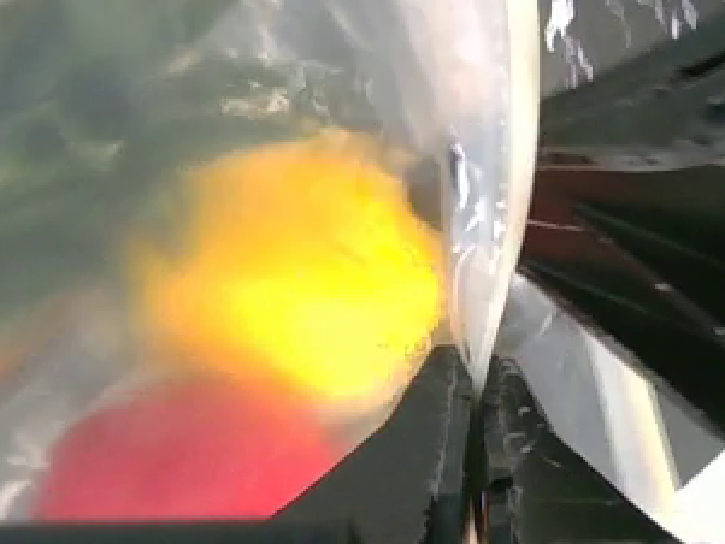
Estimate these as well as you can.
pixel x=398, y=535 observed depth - 8 centimeters.
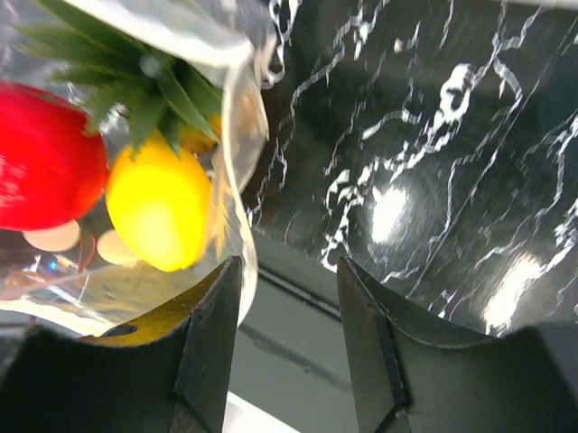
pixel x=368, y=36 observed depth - 30 centimeters.
